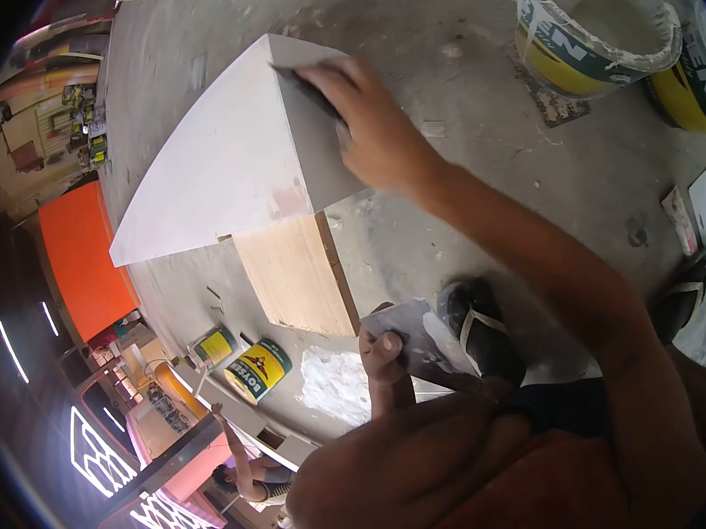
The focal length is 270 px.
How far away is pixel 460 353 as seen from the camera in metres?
0.17

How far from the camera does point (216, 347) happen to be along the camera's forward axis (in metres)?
1.05

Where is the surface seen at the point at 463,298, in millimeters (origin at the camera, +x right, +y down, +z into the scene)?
(188, 59, 433)

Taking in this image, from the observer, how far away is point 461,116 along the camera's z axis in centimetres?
32.9

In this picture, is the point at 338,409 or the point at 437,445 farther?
the point at 338,409

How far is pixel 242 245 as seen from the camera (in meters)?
0.35

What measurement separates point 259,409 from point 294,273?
1.78m

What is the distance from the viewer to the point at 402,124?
207 millimetres

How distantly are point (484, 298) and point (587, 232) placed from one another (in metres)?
0.21

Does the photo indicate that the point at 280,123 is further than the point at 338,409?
No

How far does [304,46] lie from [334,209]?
0.33 meters

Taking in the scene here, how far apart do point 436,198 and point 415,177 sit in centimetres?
2.5

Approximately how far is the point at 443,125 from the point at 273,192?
0.883 feet

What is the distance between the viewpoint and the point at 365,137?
199 millimetres

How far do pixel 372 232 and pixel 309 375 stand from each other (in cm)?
63.4

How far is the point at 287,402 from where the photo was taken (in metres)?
1.19

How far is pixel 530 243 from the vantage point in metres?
0.19

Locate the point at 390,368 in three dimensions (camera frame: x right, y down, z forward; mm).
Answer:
(36, 103, 250)

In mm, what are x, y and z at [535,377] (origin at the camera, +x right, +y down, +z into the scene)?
(362, 235, 420)

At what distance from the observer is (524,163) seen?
1.016ft
